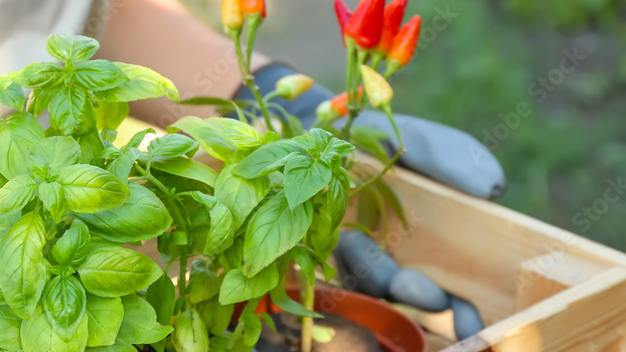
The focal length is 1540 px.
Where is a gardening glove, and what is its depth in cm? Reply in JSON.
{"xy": [416, 133], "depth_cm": 100.9}
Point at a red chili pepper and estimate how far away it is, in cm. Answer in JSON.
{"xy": [368, 19], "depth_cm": 85.2}
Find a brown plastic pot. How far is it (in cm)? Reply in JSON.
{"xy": [359, 313], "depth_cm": 97.1}
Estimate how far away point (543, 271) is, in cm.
91.0
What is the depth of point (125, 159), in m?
0.758
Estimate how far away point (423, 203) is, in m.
1.008
